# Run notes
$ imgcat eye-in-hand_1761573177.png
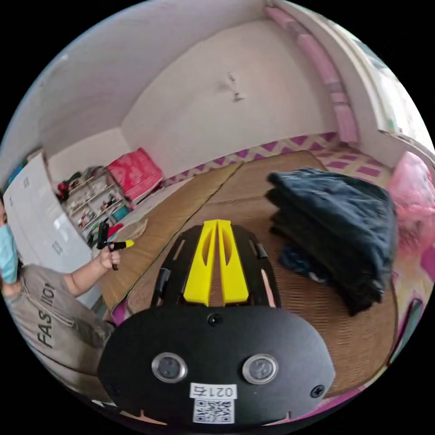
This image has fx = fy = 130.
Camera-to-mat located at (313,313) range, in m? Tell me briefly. Close to 0.27 metres.
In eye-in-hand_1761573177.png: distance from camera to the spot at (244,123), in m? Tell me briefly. 1.83 metres from the camera.
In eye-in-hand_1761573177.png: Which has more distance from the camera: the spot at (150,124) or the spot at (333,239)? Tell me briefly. Farther: the spot at (150,124)
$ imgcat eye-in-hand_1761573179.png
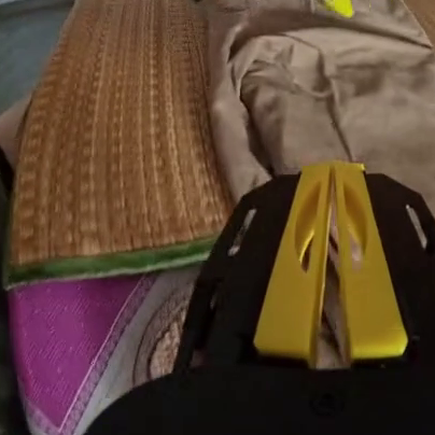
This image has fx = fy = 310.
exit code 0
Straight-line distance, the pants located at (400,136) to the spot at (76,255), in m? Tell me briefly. Around 0.47 metres, point to point.
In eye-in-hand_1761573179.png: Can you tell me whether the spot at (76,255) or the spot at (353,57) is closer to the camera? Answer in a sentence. The closer one is the spot at (76,255).
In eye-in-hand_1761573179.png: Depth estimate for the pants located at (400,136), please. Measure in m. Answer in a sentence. It's 0.40 metres away.
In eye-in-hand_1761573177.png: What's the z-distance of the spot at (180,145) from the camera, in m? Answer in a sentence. Its depth is about 2.61 metres.
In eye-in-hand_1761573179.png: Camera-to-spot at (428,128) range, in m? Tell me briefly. Somewhere near 0.40 metres.
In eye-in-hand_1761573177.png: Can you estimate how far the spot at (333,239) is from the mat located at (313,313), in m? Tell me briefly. Approximately 0.22 metres.
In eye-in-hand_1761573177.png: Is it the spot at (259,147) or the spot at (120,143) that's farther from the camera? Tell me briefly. The spot at (120,143), I'd say.
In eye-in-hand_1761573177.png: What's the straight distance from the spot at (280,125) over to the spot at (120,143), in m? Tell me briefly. Estimated: 4.37 metres.
